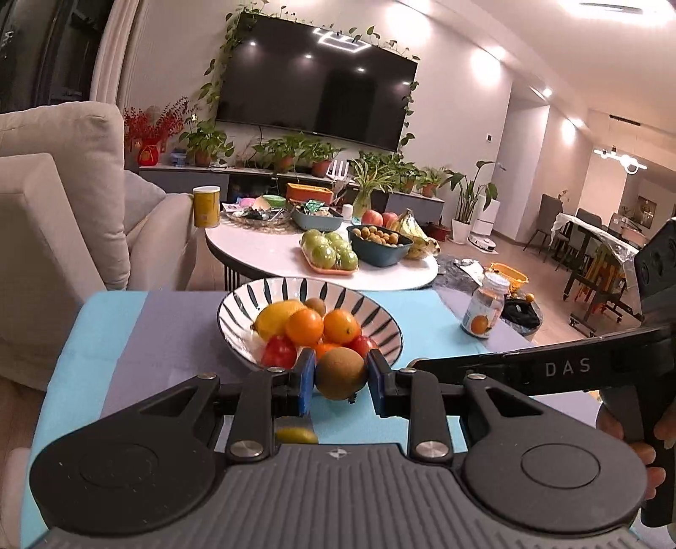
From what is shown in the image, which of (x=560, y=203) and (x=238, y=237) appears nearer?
(x=238, y=237)

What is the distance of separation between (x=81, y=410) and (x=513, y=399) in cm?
26.8

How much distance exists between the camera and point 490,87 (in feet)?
9.282

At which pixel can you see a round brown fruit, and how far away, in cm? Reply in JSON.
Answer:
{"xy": [340, 377], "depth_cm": 13.1}

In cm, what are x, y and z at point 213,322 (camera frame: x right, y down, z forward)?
(-13.0, 4.1, 31.4)

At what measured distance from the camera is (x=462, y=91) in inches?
107.10

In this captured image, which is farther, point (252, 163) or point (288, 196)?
point (252, 163)

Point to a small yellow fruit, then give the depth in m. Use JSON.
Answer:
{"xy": [296, 435], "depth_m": 0.198}

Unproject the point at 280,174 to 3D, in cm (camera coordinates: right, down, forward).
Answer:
(-42.7, -81.0, 224.3)

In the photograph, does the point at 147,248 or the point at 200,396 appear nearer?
the point at 200,396

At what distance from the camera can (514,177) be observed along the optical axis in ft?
12.092

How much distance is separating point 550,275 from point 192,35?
4.214 m

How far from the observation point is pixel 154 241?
59.2 cm

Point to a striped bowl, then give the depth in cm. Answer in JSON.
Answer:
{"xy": [292, 289], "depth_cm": 36.8}

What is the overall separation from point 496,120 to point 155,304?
3.995m

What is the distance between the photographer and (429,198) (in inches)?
116.22

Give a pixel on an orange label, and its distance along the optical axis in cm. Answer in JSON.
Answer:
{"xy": [484, 311], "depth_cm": 38.9}

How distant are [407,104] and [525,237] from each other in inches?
105.80

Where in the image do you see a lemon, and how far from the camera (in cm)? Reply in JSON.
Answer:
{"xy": [275, 319], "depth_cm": 27.2}

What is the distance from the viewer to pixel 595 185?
374.6cm

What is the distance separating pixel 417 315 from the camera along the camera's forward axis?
1.406 feet

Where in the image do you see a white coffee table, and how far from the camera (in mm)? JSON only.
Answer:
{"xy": [275, 249], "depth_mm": 839}

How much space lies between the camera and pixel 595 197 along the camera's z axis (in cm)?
371.2
